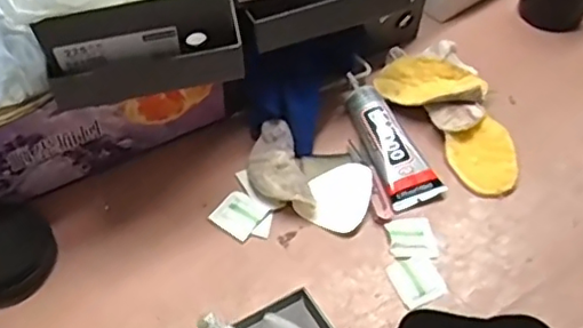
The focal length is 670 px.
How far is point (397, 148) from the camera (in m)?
0.693
